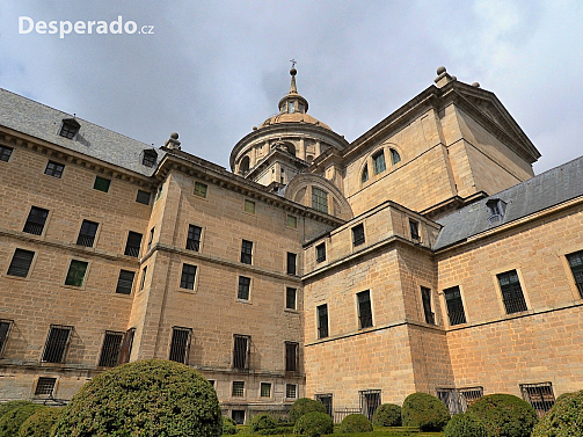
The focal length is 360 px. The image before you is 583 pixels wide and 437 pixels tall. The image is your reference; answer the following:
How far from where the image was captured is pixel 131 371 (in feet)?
22.1

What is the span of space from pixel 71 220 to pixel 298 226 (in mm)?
14016

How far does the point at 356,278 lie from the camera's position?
2088cm

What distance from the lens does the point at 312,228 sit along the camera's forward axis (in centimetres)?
2714

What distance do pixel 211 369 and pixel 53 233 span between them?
10968 millimetres

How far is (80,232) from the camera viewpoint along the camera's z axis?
20.6 metres

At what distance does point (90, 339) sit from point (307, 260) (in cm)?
1342

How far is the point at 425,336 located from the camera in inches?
692

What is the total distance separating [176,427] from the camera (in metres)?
6.00

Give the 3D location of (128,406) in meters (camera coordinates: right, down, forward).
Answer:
(-2.70, 3.11, 6.16)

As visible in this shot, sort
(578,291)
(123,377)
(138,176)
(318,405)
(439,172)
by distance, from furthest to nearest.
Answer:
1. (439,172)
2. (138,176)
3. (318,405)
4. (578,291)
5. (123,377)

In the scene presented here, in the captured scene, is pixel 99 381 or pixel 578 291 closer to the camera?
pixel 99 381

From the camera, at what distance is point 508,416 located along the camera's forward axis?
10.4 meters

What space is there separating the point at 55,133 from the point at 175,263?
1118cm

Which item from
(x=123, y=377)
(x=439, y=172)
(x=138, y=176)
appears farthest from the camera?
(x=439, y=172)

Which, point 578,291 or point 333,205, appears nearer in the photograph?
point 578,291

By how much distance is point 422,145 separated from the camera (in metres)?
30.0

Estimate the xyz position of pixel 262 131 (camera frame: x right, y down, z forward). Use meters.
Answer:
(-4.00, -12.23, 50.90)

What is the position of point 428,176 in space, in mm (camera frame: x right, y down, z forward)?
(11066, -3376, 28685)

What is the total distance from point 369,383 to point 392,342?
241 centimetres

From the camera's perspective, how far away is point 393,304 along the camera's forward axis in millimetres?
18058

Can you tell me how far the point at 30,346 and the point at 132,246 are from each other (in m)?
6.90
